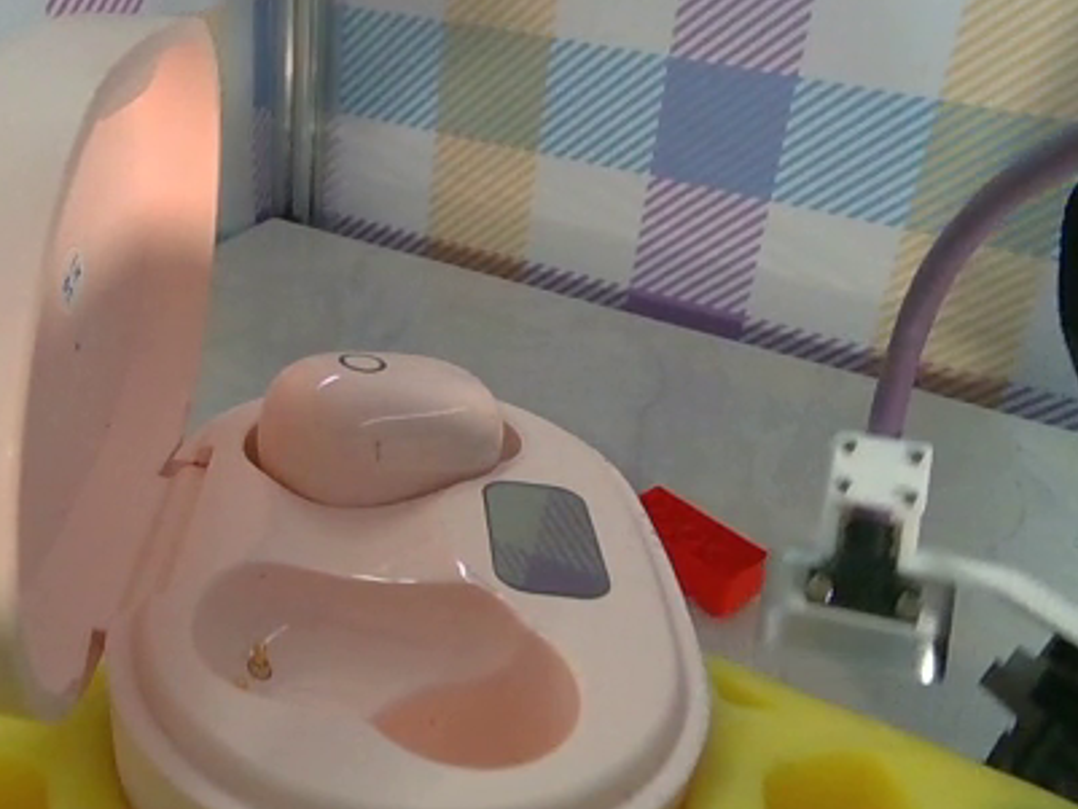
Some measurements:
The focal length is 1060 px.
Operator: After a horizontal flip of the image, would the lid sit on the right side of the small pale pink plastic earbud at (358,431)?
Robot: yes
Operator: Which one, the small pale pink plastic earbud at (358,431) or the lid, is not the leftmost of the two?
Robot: the small pale pink plastic earbud
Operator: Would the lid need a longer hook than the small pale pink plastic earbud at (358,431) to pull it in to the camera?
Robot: no
